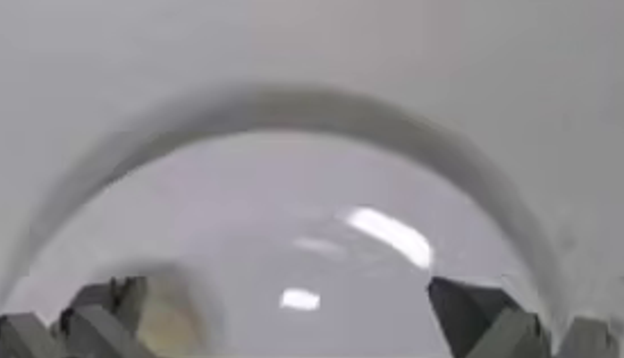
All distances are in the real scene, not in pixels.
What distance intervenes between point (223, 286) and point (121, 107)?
11.2 cm

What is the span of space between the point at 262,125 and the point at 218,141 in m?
0.036

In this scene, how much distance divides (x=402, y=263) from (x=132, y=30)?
7.72 inches

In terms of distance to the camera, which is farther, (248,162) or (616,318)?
(616,318)

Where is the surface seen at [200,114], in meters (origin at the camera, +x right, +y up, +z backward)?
(-0.062, 0.036, -0.410)

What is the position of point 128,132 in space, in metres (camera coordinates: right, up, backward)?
(-0.101, 0.026, -0.405)

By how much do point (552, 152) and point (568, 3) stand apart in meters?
0.086

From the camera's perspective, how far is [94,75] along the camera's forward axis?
0.400 metres

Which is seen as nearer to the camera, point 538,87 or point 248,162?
point 248,162

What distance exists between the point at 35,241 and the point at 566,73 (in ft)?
1.024

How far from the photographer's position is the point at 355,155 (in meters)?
0.402

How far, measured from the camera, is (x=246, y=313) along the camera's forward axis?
417 millimetres

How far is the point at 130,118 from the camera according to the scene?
1.328 ft

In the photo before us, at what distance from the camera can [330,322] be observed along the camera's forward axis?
0.426 meters

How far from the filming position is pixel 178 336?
16.24 inches

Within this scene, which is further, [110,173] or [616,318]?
[616,318]

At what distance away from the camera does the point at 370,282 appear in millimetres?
425

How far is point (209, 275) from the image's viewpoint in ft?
1.345

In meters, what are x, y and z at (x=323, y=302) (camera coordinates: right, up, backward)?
(0.005, -0.067, -0.423)

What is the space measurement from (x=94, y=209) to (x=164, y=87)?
7.7cm

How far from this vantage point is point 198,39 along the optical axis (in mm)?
406
